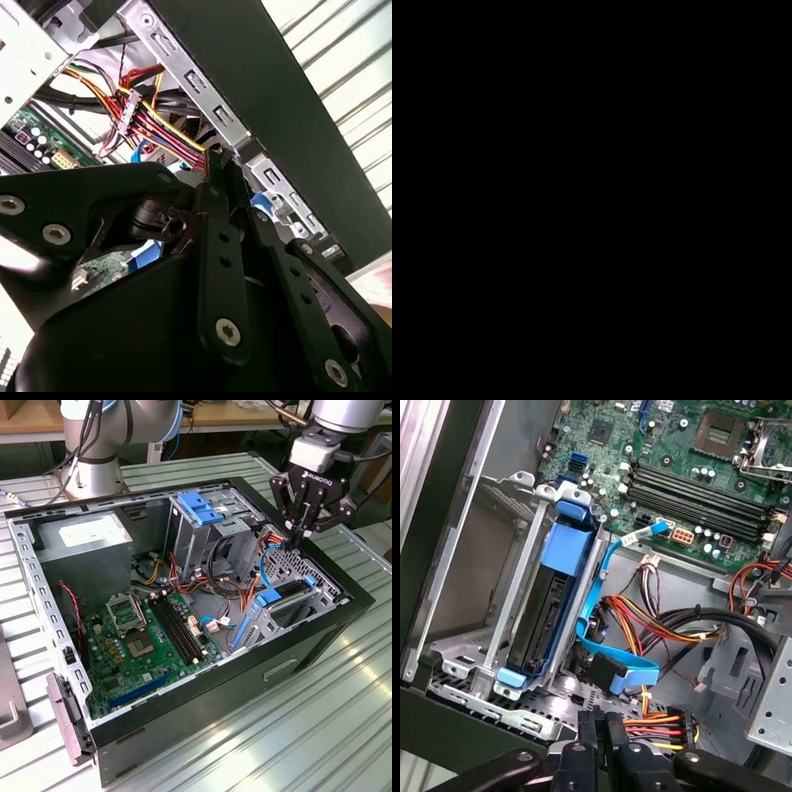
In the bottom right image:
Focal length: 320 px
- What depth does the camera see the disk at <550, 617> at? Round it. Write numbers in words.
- Nineteen centimetres.
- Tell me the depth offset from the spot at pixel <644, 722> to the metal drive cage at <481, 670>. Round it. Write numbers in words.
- Three centimetres.
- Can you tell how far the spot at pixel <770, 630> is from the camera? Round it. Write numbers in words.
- Twenty-seven centimetres.
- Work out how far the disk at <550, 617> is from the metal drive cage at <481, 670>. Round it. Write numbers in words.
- Five centimetres.
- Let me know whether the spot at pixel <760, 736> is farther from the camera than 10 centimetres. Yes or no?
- Yes.
